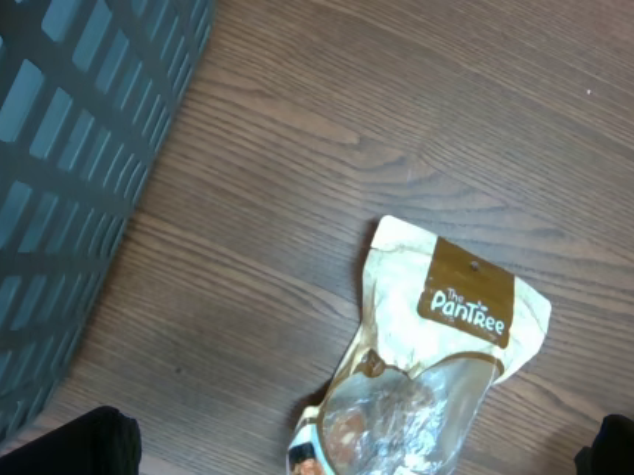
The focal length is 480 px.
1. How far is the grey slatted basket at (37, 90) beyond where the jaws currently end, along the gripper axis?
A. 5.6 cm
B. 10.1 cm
B
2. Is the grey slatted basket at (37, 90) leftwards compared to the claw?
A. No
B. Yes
B
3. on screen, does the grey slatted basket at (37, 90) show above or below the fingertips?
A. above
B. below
A
